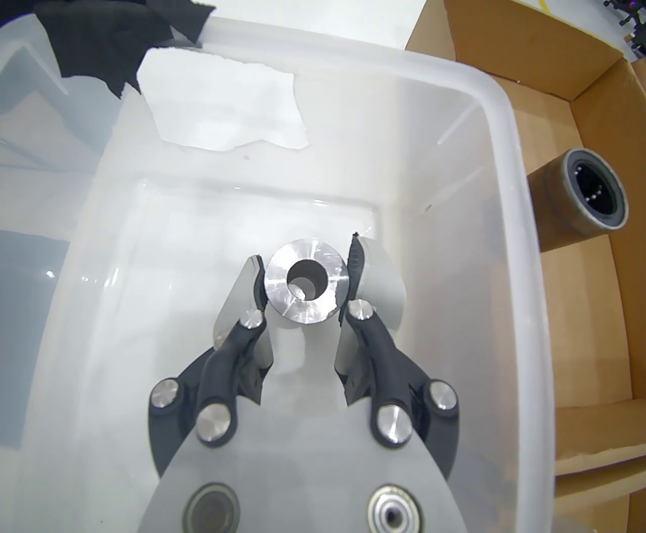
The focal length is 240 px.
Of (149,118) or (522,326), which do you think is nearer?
(522,326)

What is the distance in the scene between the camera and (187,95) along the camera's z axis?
101mm

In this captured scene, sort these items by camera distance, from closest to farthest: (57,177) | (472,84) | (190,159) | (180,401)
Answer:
(180,401) < (472,84) < (57,177) < (190,159)

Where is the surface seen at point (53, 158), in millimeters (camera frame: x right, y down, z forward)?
(-122, -45, 103)

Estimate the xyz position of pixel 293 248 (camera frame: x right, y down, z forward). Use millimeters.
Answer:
(-10, -3, 109)

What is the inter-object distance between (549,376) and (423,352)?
0.053 meters

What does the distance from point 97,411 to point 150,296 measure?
0.070m

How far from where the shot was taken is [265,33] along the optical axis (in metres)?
0.080

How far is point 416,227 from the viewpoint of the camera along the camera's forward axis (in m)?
0.132

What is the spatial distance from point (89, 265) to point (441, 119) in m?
0.207

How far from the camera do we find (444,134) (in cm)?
10.7

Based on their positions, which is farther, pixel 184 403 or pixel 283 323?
pixel 283 323

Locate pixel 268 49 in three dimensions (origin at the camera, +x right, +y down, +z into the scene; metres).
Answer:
(-0.017, -0.074, 0.083)

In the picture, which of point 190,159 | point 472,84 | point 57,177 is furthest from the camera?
point 190,159

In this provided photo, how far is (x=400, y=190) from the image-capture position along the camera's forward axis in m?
0.153

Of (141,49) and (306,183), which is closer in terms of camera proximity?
(141,49)

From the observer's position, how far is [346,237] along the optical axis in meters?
0.171

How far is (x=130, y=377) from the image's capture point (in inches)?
5.29

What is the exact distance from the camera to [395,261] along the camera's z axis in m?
0.159

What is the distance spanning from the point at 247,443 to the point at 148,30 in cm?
13.3

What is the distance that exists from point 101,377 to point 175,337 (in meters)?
0.047

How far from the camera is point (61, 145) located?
0.106 metres

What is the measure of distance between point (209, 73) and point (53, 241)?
11.9 cm
